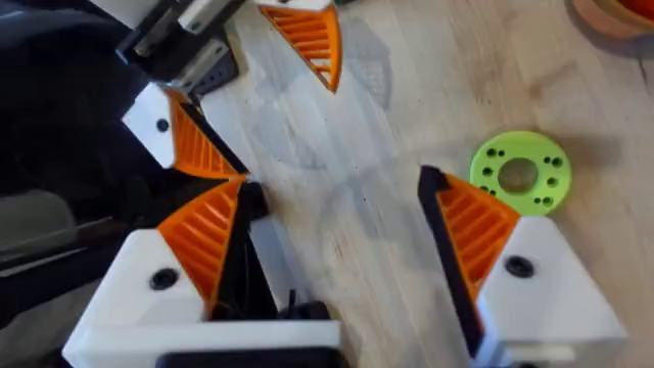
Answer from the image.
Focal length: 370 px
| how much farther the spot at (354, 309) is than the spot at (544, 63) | 8.9 centimetres |
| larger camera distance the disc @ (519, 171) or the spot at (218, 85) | the spot at (218, 85) |
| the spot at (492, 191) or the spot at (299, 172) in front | the spot at (492, 191) |
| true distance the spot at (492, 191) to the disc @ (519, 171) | 3.4 centimetres |
